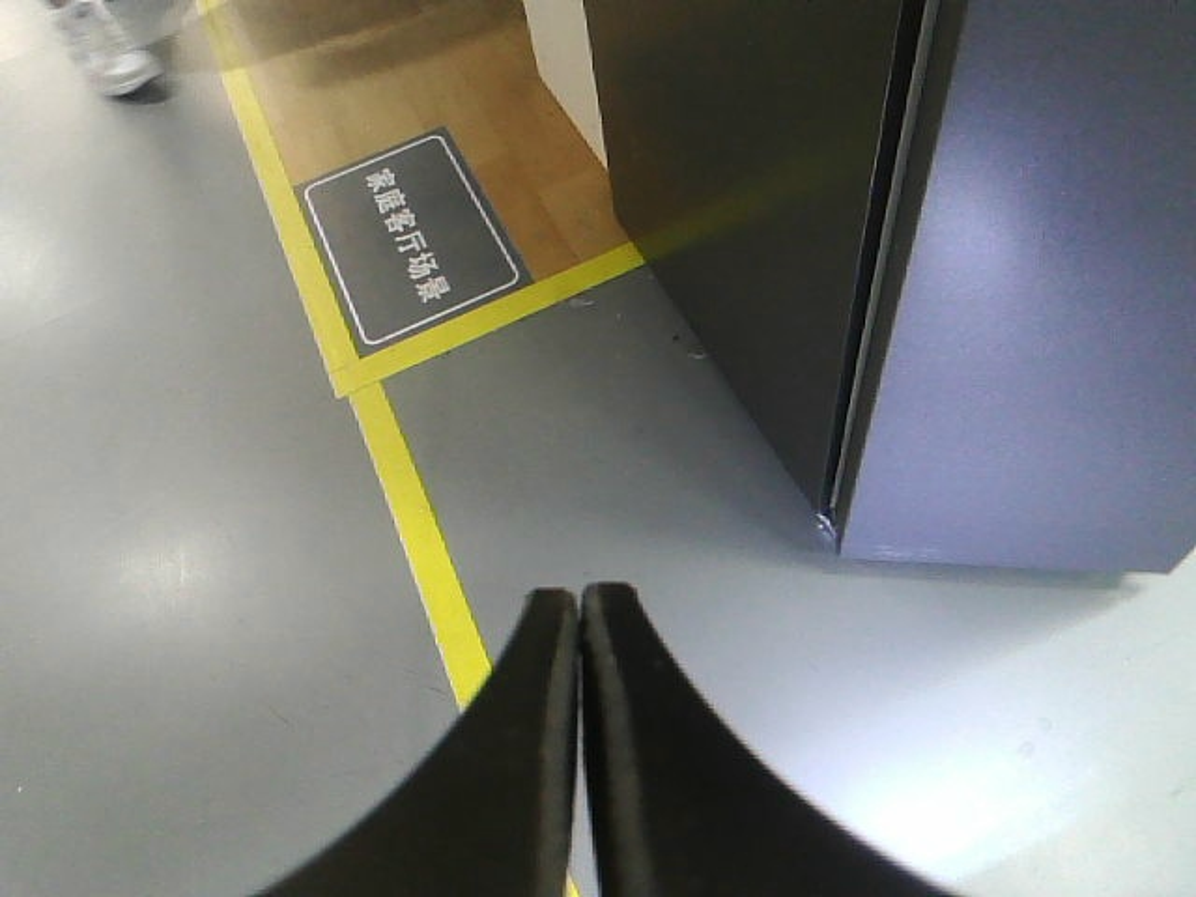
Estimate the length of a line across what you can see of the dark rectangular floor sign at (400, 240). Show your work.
True span ≈ 28.7 cm
Edge pixels: (329, 271), (487, 203)
Span in the image = √((487 − 329)² + (271 − 203)²) = 172 px
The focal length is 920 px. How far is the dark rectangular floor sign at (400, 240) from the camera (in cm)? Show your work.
Distance from the camera = focal length × true span / span in the image = 920 × 28.7 / 172 = 153.5 cm
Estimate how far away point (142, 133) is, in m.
1.793
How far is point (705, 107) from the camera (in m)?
0.898
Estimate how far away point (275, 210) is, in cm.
163.7
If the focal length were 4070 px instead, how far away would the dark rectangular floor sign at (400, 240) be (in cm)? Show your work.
Distance from the camera = focal length × true span / span in the image = 4070 × 28.7 / 172 = 679.1 cm
